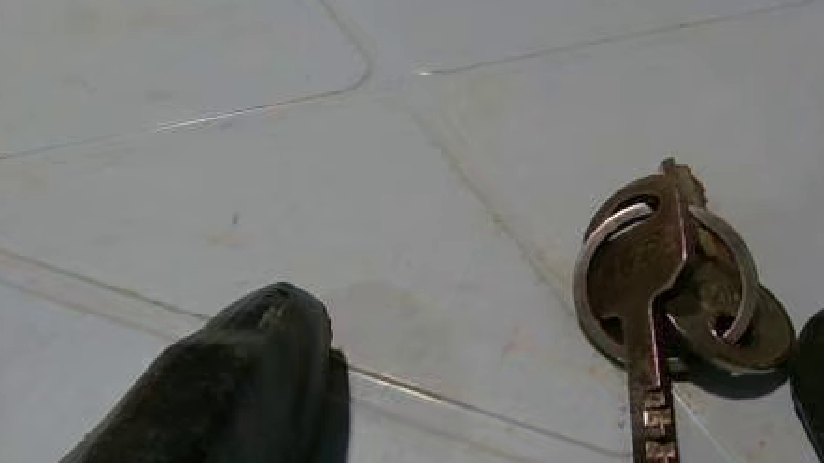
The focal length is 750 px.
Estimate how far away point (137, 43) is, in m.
0.159
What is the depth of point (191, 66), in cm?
15.3
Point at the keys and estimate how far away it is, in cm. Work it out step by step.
Position in the image: (669, 305)
Edges: (616, 365), (786, 311)
Size in the image = √((786 - 616)² + (365 - 311)²) = 178 px
Actual size ≈ 2.7 cm
Distance = focal length × actual size / size in the image = 750 × 2.7 / 178 = 11.4 cm
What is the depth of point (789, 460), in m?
0.098
